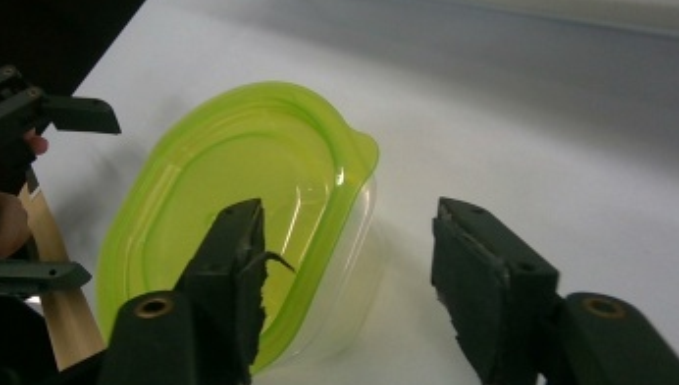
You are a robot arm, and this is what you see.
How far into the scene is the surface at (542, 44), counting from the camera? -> ~17.7 cm.
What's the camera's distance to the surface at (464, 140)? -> ~17.6 cm.
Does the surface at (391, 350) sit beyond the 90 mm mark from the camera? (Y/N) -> Y.
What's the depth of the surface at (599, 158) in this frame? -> ~14.8 cm.
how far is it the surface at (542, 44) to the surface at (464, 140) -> ~5.0 cm.
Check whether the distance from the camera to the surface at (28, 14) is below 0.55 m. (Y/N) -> N.
